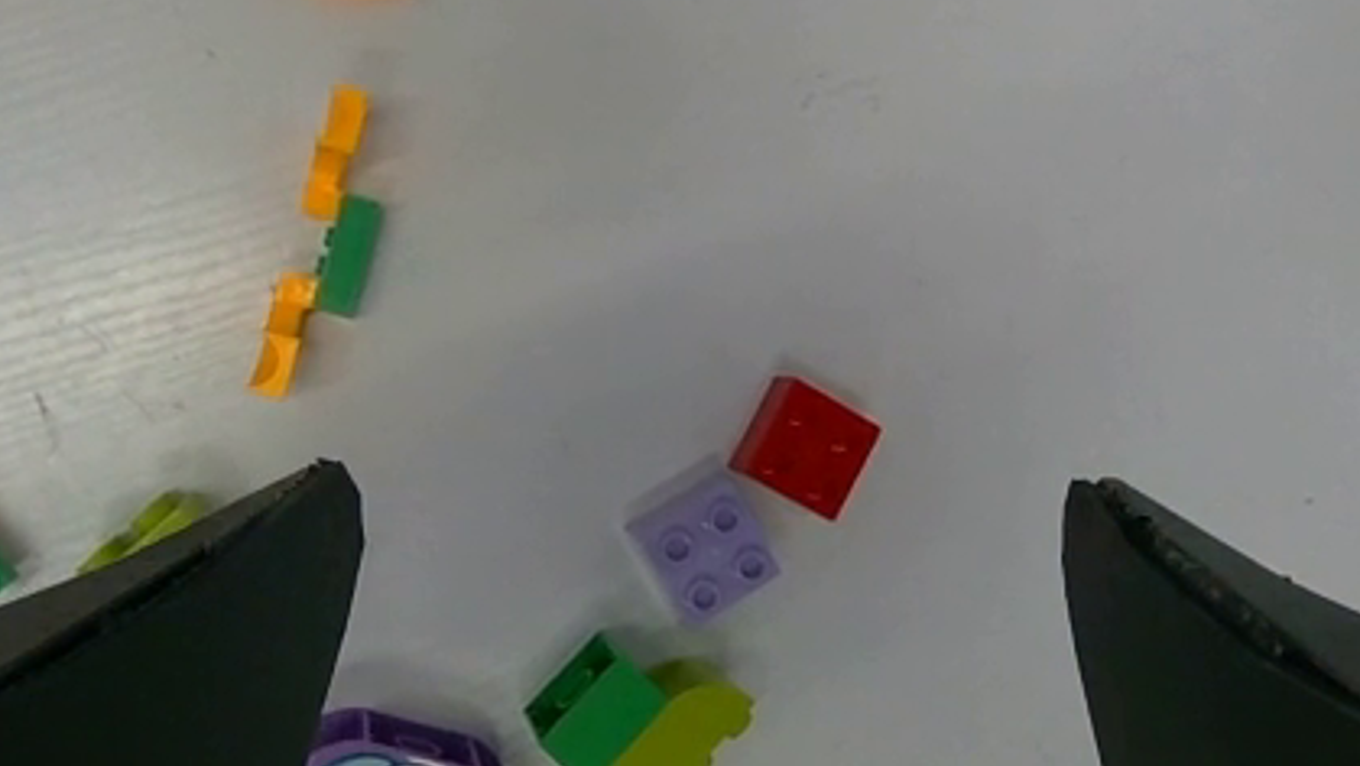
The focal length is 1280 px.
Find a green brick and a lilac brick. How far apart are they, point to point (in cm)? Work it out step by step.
Green brick: pixel (602, 702), depth ≈ 33.8 cm
Lilac brick: pixel (702, 540), depth ≈ 35.8 cm
Difference in the image plane ≈ 4.8 cm
Depth difference = 35.8 − 33.8 = 2.0 cm
Total distance = √(difference in the image plane² + depth difference²) = √(4.8² + 2.0²) = 5.2 cm
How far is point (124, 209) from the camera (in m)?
0.329
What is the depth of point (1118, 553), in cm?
13.0
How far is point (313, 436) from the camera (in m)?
0.344
